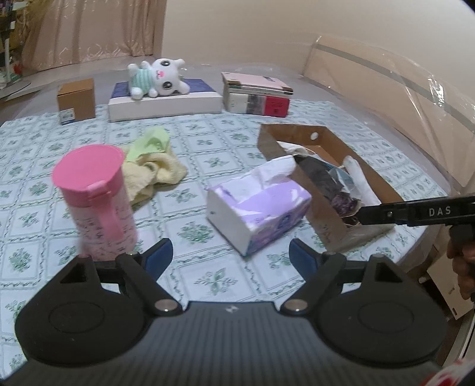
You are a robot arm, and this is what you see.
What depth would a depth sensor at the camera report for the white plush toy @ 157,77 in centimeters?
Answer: Estimated at 56.2 centimeters.
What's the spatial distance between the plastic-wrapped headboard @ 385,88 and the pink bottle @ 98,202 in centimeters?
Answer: About 157.8 centimeters.
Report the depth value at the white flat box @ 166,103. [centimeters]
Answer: That's 60.5 centimeters.
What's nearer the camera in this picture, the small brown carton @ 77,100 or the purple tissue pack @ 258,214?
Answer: The purple tissue pack, I think.
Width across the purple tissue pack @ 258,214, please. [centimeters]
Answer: It's about 15.1 centimeters across.
